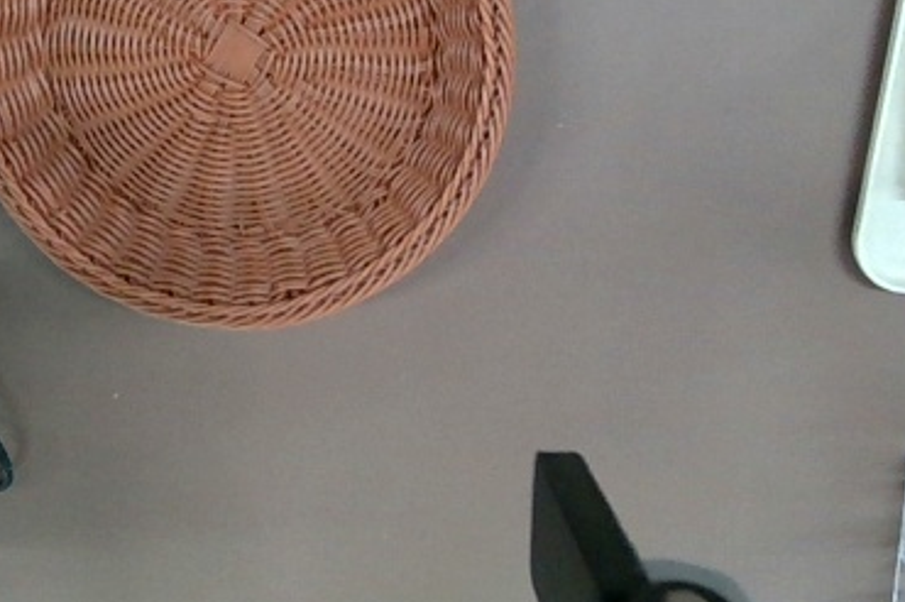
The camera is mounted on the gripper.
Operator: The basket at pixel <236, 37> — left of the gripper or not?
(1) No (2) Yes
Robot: (2) Yes
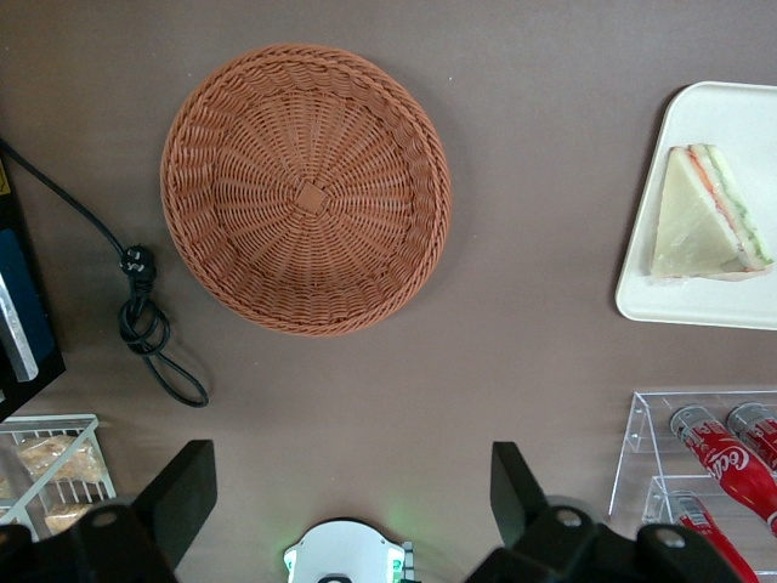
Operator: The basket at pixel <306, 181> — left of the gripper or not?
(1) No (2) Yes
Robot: (2) Yes
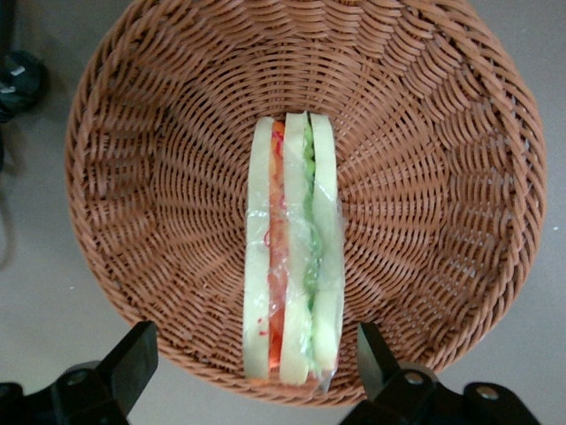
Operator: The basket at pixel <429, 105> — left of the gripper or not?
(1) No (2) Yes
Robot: (1) No
